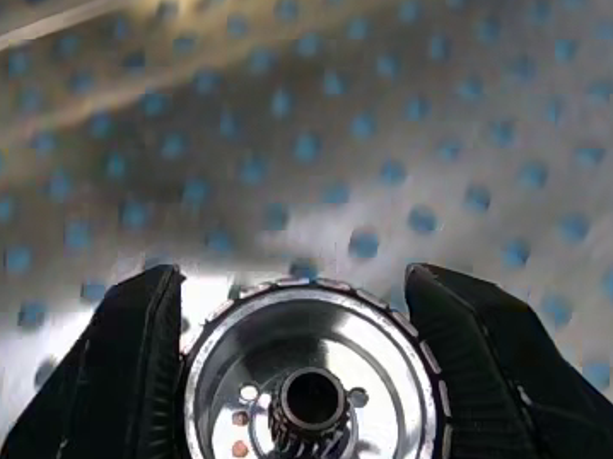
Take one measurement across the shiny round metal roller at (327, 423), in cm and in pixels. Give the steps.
Actual size ≈ 3.2 cm
Edges: (181, 423), (446, 423)
Size in pixels = 446 - 181 = 265 px
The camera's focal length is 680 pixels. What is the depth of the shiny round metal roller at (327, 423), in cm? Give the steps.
Depth = focal length * actual size / size in pixels = 680 * 3.2 / 265 = 8.2 cm
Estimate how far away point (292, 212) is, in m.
0.156
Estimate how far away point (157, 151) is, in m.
0.165
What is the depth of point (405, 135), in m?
0.162
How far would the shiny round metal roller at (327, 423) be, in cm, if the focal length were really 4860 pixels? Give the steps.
Depth = focal length * actual size / size in pixels = 4860 * 3.2 / 265 = 58.7 cm
